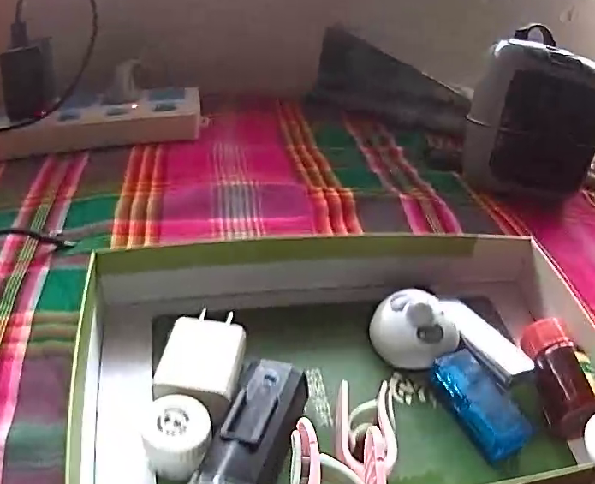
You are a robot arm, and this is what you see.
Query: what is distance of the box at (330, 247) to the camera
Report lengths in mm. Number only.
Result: 268
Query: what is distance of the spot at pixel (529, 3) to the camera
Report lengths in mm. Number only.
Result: 518
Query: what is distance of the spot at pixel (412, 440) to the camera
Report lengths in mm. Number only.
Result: 208
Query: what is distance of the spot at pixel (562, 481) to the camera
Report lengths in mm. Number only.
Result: 165
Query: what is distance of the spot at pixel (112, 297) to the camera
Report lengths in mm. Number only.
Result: 258
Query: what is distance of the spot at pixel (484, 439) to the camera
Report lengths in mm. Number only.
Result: 201
